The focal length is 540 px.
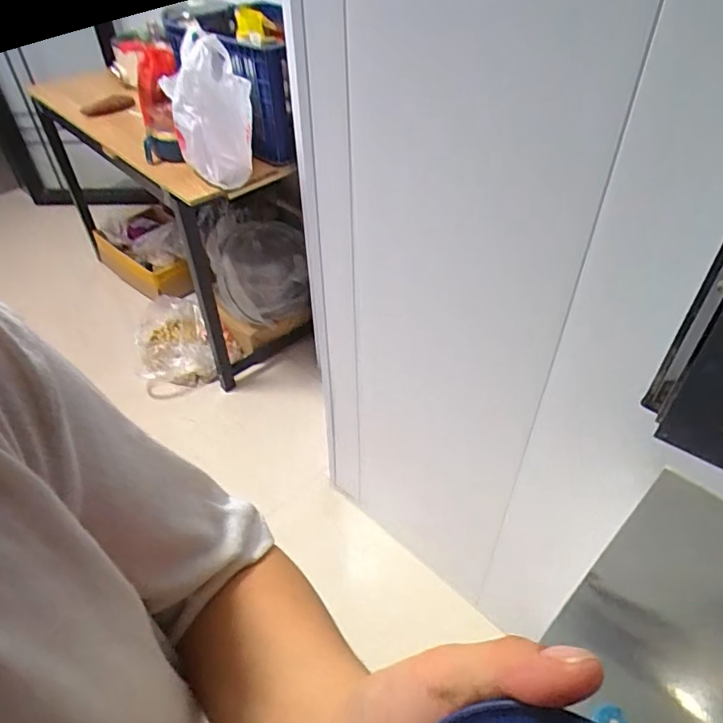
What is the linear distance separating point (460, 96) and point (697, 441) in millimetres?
398

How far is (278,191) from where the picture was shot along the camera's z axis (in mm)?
2088

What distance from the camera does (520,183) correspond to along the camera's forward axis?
737mm

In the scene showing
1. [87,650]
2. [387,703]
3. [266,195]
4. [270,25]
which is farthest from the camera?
[266,195]

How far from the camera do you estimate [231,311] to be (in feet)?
6.582

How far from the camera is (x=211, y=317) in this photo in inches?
76.06

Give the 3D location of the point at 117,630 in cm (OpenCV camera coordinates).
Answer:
(-10.0, 11.0, 22.1)

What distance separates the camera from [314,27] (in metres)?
0.785

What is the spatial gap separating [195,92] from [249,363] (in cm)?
97.2

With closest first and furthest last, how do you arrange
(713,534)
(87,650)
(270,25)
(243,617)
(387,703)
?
(387,703)
(87,650)
(243,617)
(713,534)
(270,25)

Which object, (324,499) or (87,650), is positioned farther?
(324,499)

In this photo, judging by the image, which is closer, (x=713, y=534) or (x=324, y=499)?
(x=713, y=534)

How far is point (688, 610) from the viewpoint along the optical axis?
614 mm

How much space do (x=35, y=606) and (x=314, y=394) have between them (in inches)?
68.08

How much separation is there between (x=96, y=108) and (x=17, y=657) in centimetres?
226.1

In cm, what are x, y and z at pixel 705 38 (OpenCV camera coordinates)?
(37.4, -35.0, 58.6)

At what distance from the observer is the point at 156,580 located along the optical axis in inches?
10.35

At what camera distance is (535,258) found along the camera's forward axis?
3.111ft

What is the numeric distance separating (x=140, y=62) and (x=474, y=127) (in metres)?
1.600

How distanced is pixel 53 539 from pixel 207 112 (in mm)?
1360

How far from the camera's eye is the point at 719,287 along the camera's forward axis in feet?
1.405

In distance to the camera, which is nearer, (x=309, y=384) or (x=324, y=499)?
(x=324, y=499)

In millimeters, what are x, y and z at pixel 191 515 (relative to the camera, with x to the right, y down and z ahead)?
(-92, 83, 291)
